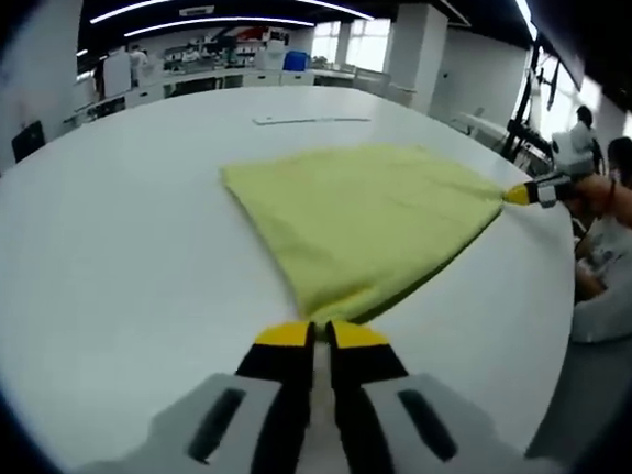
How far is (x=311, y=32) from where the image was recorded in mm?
4844

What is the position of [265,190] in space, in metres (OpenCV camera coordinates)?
(-0.050, -0.046, 0.225)

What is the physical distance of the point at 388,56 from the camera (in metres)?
3.968

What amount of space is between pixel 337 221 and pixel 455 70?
540.4 cm

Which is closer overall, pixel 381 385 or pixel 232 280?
pixel 381 385

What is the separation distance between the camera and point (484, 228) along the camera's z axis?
0.238 meters

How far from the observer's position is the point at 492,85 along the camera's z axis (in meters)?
2.764

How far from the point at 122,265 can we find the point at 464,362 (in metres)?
0.268

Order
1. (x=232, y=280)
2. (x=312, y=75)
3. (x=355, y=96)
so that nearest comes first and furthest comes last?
1. (x=232, y=280)
2. (x=355, y=96)
3. (x=312, y=75)

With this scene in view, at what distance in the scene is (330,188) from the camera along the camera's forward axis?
0.243m

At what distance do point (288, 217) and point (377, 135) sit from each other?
1.119ft

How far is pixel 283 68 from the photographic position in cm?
205.6

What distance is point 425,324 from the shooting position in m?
0.141

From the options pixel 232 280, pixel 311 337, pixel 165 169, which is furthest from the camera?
pixel 165 169

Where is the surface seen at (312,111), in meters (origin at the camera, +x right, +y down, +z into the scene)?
(-0.009, -0.316, 0.529)

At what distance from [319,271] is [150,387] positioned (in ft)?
0.456

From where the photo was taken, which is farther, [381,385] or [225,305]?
[225,305]

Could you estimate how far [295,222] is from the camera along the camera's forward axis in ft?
0.638

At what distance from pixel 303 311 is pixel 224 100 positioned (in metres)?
0.715

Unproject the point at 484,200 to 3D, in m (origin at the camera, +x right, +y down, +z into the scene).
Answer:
(0.248, -0.050, 0.275)

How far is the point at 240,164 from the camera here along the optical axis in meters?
0.267

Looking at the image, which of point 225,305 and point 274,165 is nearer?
point 225,305

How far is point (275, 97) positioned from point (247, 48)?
6211 millimetres
